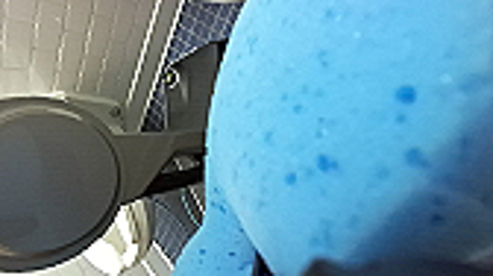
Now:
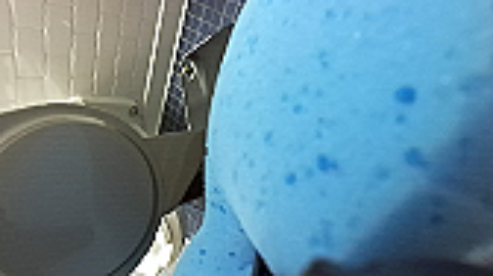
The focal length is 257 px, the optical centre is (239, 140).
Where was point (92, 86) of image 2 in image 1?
[76, 83]
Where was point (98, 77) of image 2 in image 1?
[83, 75]
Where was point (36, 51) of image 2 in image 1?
[24, 43]
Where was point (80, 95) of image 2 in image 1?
[64, 92]
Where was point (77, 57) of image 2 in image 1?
[65, 53]
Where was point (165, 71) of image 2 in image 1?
[152, 77]
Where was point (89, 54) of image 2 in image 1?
[77, 52]
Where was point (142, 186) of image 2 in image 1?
[107, 173]
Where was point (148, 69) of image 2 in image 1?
[134, 72]
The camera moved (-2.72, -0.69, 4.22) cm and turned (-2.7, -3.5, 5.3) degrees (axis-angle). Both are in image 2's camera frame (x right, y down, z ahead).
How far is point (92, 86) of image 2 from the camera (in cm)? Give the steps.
Match in image 1: (76, 83)
Lens distortion: small
With the camera's turn undone = (76, 83) rotated by (2.7, 3.5, -5.3) degrees = (91, 87)
Disparity in x = 91 - 92 = -1 px, too small to triangulate
Depth ~ 95.7 cm
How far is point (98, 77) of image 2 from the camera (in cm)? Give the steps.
Match in image 1: (83, 75)
Lens distortion: small
With the camera's turn undone = (83, 75) rotated by (2.7, 3.5, -5.3) degrees = (96, 78)
Disparity in x = 96 - 98 = -2 px, too small to triangulate
Depth ~ 95.6 cm
